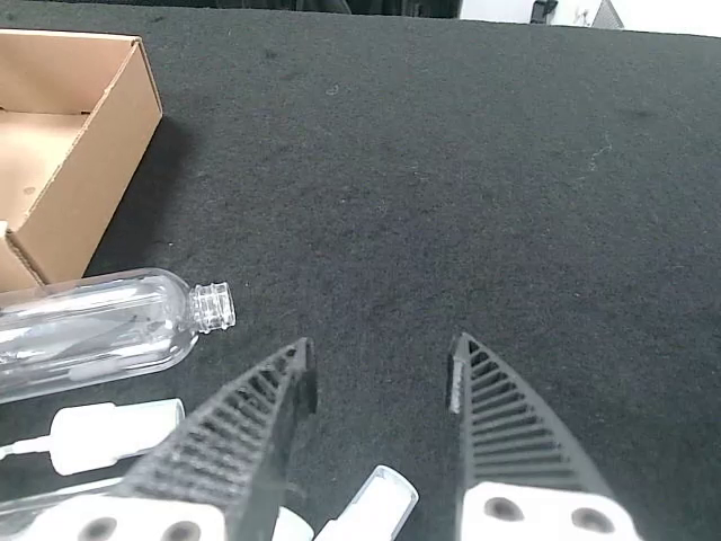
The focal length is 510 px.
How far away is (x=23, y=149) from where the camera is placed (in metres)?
0.29

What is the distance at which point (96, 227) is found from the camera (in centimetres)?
24.3

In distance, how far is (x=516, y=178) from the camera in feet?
0.90

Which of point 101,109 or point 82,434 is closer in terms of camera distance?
point 82,434

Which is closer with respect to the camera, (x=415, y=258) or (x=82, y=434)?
(x=82, y=434)

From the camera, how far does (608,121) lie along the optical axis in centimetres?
30.3

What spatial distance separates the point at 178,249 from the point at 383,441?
13.2 cm

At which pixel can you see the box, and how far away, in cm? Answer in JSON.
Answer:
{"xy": [67, 124], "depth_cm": 29.7}

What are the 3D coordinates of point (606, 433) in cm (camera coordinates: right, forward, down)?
(9.7, 19.6, 6.4)

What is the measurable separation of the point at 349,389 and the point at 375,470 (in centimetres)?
3.3

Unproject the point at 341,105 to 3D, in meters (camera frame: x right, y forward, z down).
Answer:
(-0.006, 0.313, -0.097)

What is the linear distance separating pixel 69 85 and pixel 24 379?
0.18m

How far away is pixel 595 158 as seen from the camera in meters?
0.28

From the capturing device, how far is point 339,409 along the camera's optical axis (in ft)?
0.66

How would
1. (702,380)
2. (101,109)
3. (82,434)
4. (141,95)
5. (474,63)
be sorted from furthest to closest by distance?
(474,63), (141,95), (101,109), (702,380), (82,434)

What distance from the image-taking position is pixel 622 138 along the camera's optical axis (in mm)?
294

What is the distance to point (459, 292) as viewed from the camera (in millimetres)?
233

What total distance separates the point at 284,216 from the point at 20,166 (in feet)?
0.49
